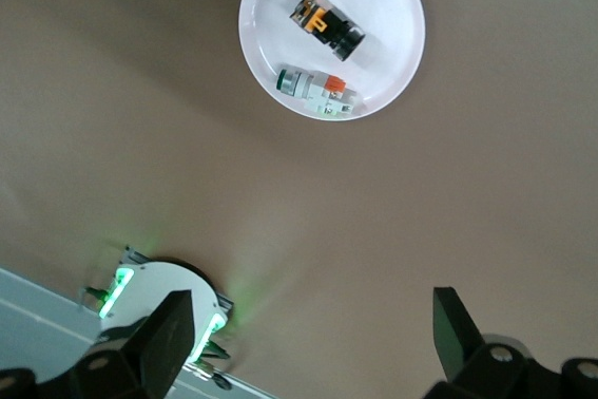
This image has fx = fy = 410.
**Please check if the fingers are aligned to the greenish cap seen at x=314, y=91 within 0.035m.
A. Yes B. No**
B. No

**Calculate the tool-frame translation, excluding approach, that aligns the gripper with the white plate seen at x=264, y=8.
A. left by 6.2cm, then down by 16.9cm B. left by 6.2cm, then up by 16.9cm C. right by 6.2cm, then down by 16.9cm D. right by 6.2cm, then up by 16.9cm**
B. left by 6.2cm, then up by 16.9cm

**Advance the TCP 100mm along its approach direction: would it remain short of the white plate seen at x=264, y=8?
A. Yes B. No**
A. Yes

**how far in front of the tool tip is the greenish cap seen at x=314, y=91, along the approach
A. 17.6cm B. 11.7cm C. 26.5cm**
C. 26.5cm

